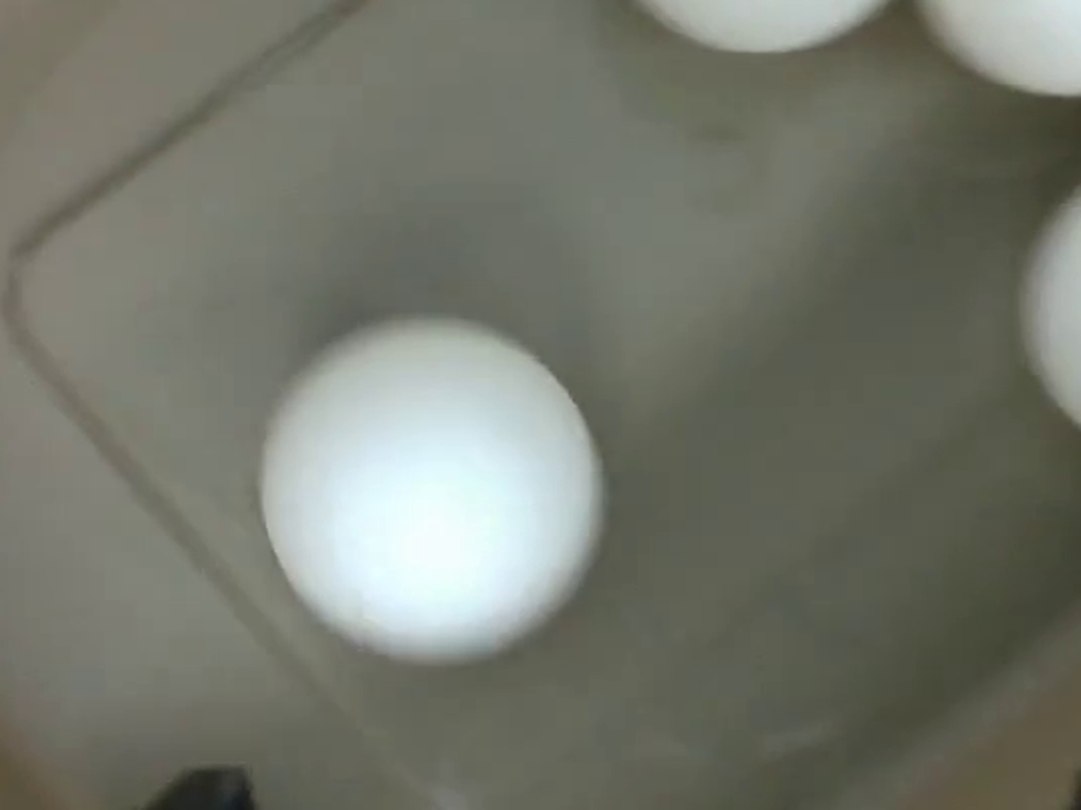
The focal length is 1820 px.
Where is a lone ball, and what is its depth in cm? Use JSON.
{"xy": [428, 484], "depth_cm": 19.9}
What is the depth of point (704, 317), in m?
0.237
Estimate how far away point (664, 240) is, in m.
0.237
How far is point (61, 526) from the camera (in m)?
0.229
